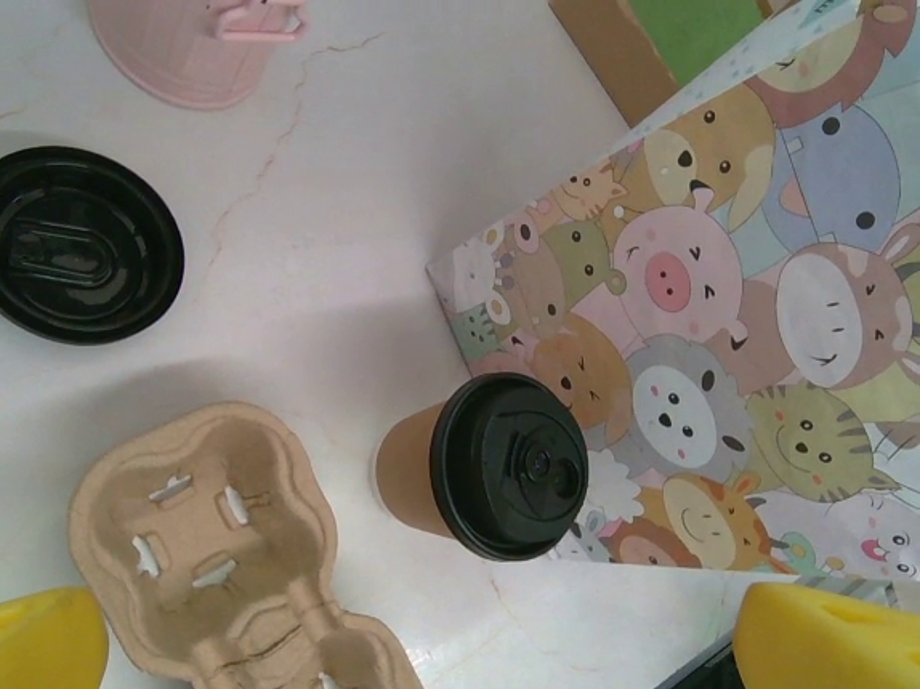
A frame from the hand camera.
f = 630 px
Operator: Suppose the picture is shown in a mirror. Does the black lid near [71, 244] then appear on the left?
Robot: No
Operator: Turned upside down by a half turn, would the image show the black lid in its left half?
Robot: No
